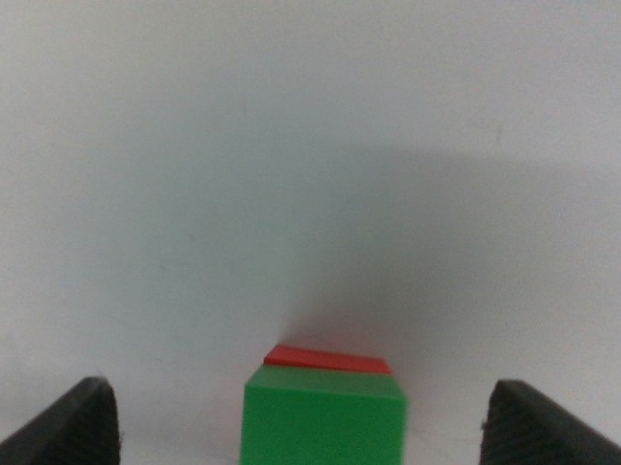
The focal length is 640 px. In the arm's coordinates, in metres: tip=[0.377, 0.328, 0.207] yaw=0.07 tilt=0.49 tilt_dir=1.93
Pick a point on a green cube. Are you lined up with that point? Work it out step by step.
Green cube: pixel (323, 416)
Going straight down, the gripper lands at: (324, 384)
Offset right in the image: about -0.001 m
Offset up in the image: about -0.009 m
Image right, in the arm's axes = (cos(yaw), sin(yaw)) = (cos(0.07), sin(0.07)) = (0.998, 0.070)
Image up, in the arm's axes = (-sin(yaw), cos(yaw)) = (-0.070, 0.998)
Move = offset right * image right + offset up * image up = -0.001 * (0.998, 0.070) + (-0.009) * (-0.070, 0.998) = (0.000, -0.009) m
Goal = tip + move = (0.377, 0.328) + (0.000, -0.009) = (0.377, 0.319) m
Length of the move = sqrt(0.000^2 + (-0.009)^2) = 0.009 m
Lined up (within 0.02 m)? 0.009 < 0.02, so yes
